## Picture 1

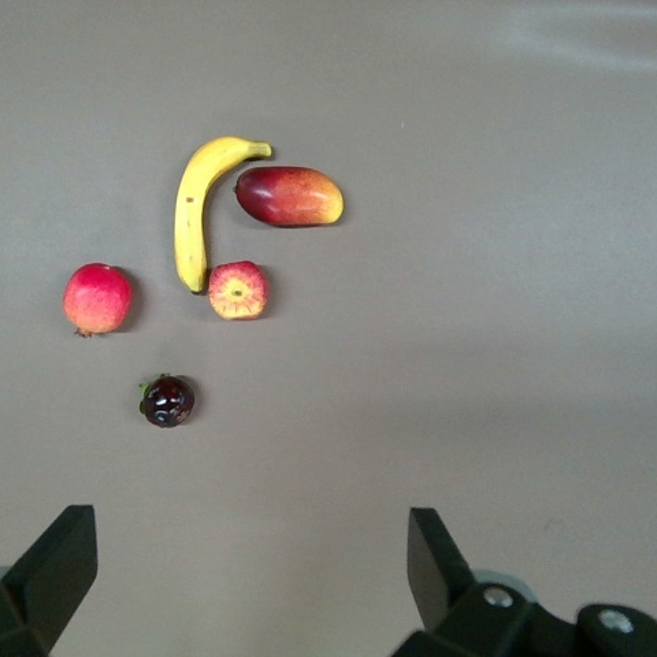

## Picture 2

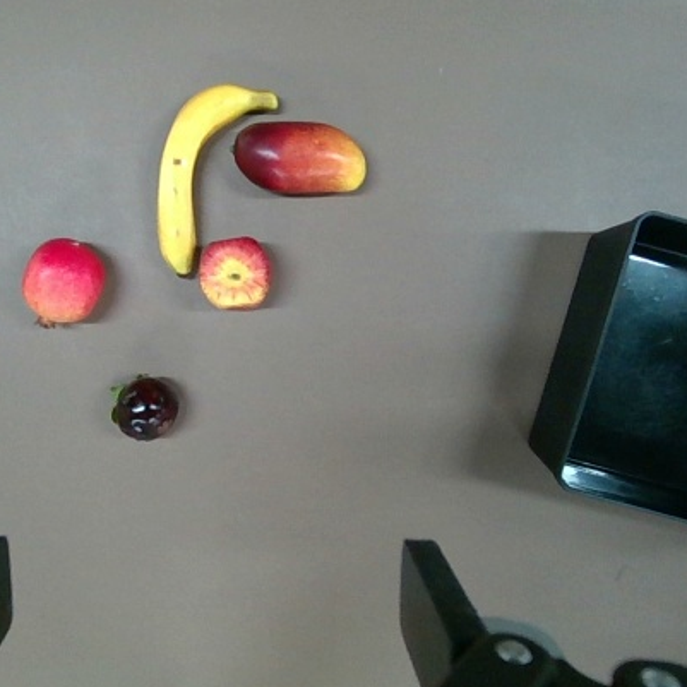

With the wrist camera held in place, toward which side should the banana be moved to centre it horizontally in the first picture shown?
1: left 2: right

2: right

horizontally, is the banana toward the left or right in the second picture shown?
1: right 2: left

2: left

